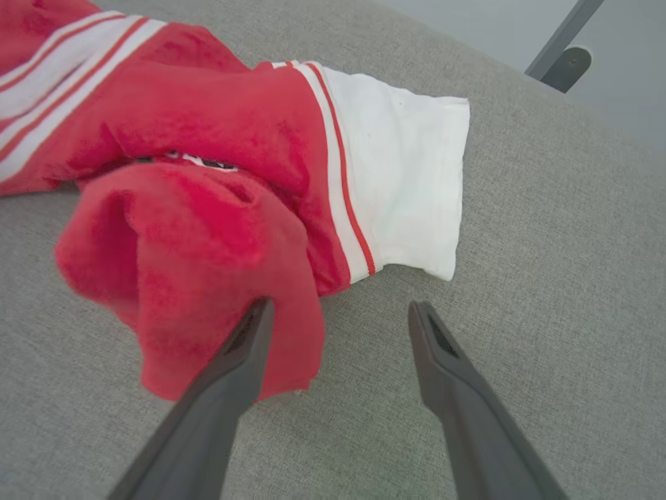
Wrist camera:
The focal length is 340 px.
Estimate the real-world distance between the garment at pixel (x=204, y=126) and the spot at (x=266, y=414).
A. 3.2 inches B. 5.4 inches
B. 5.4 inches
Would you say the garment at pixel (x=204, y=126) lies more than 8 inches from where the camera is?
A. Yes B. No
B. No
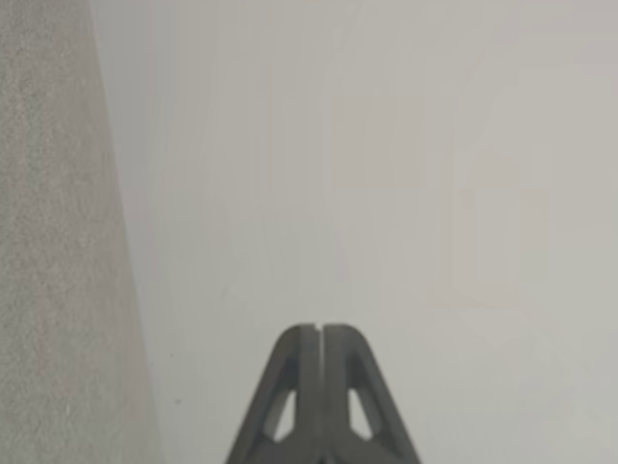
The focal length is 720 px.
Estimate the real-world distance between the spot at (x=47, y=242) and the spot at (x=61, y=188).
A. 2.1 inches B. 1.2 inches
B. 1.2 inches
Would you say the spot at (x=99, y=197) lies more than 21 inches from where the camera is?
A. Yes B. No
B. No
